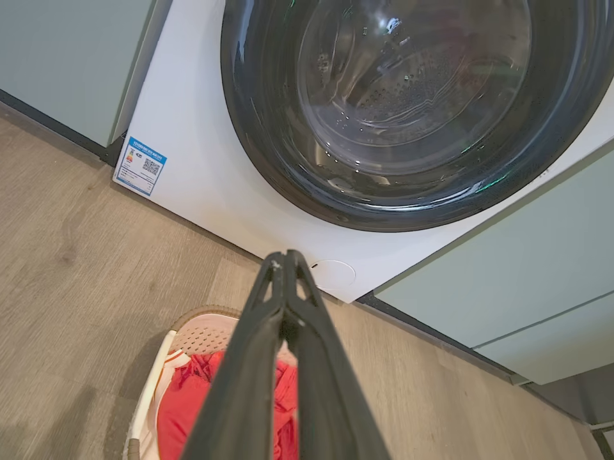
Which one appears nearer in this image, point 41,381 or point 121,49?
point 41,381

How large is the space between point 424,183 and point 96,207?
58.7 centimetres

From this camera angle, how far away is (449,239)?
0.63 m

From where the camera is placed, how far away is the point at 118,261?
1.754 feet

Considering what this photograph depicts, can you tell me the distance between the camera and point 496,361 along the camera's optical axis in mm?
1037

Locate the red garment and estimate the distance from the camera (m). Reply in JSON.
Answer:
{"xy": [186, 402], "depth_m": 0.416}

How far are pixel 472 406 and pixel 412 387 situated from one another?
0.891ft

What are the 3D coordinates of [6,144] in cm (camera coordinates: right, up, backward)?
(-54.6, 15.5, -52.2)

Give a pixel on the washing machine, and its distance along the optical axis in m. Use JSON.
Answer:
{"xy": [204, 178], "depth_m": 0.558}

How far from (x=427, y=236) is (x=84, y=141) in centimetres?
66.7

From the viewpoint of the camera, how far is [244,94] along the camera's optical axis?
1.378 ft

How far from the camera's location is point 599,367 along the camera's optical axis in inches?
42.13

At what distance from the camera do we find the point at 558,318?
2.773ft

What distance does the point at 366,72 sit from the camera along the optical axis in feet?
1.44

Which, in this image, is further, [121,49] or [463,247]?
[463,247]

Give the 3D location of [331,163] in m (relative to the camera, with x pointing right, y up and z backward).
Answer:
(0.039, 0.107, -0.505)

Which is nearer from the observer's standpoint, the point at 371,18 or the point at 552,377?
the point at 371,18

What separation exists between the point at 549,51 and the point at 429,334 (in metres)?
0.86

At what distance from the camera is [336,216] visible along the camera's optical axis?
0.55m

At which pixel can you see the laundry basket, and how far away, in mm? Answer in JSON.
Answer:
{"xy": [204, 311], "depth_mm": 425}
